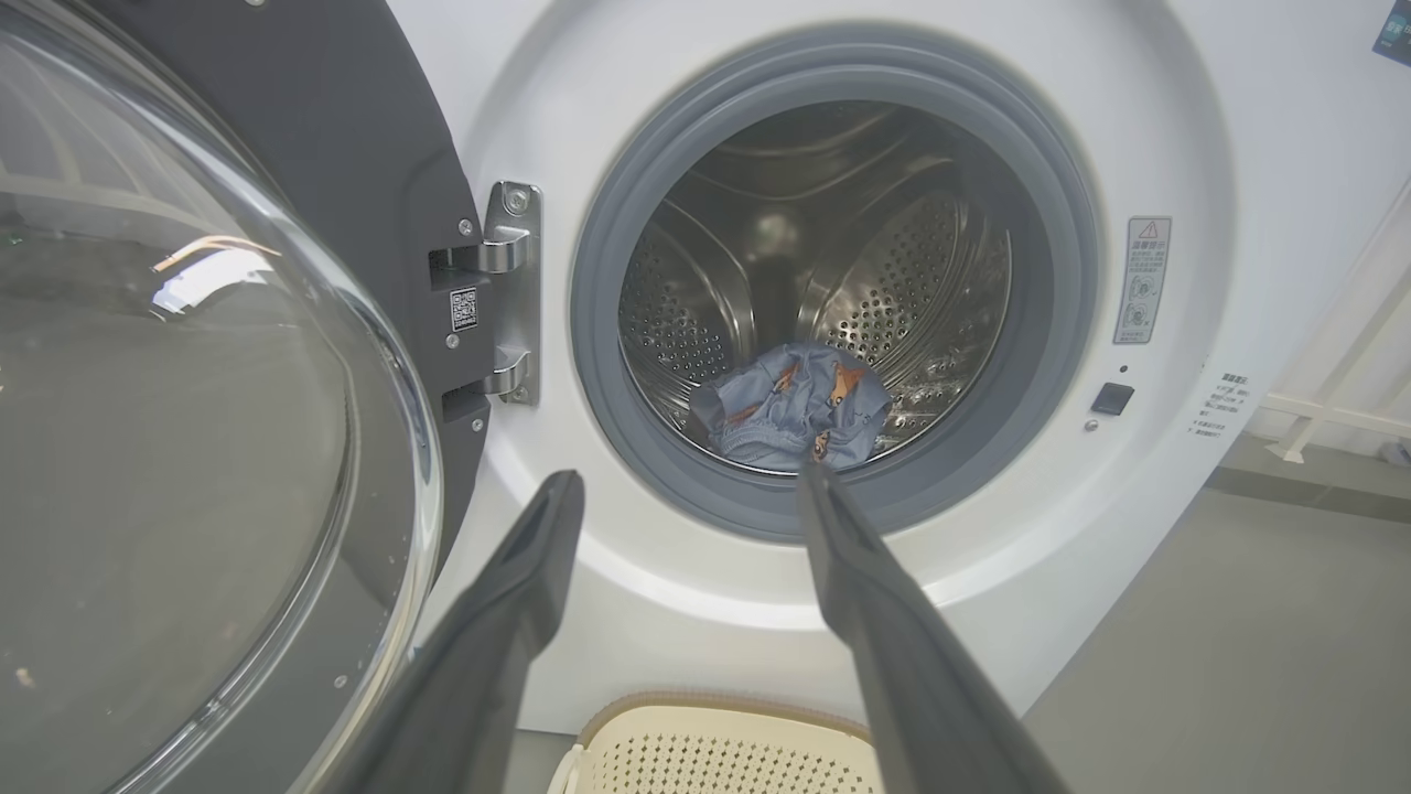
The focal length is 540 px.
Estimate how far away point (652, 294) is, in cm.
62.0
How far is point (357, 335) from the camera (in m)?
0.154
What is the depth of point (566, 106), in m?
0.267
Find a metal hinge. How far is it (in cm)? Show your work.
Pixel: (507, 257)
Opposite edges: (504, 400), (507, 182)
Span in the image = √((507 - 504)² + (400 - 182)²) = 218 px
True span ≈ 12.2 cm
Depth = focal length · true span / span in the image = 540 · 12.2 / 218 = 30.2 cm
